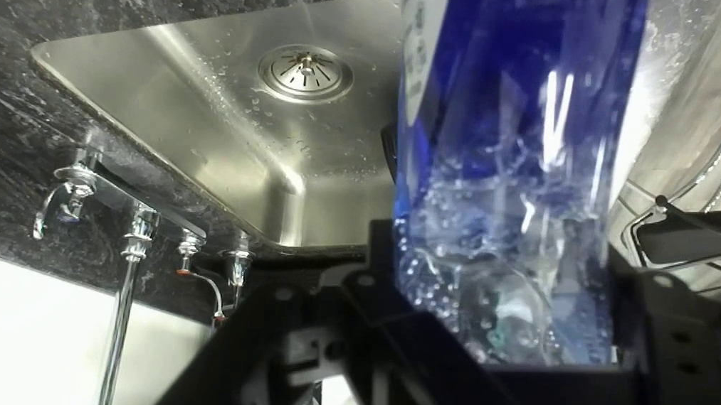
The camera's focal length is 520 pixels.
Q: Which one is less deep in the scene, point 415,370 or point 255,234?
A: point 415,370
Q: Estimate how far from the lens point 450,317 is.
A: 13.7 centimetres
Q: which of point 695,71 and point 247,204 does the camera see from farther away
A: point 695,71
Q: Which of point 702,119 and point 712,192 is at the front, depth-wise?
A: point 702,119
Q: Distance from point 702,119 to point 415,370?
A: 230.6 centimetres
